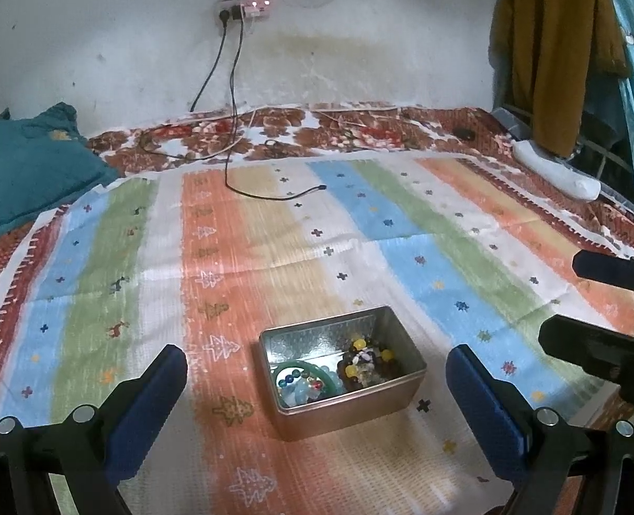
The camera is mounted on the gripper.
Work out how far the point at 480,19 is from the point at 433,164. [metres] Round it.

Roughly 0.87 metres.

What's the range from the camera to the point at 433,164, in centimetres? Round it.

89 centimetres, roughly.

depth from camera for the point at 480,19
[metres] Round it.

The camera is 0.99 metres from the point at 480,19.

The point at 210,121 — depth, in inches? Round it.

That's 39 inches.

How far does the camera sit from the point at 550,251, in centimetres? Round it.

Around 56 centimetres.

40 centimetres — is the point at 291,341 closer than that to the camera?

Yes

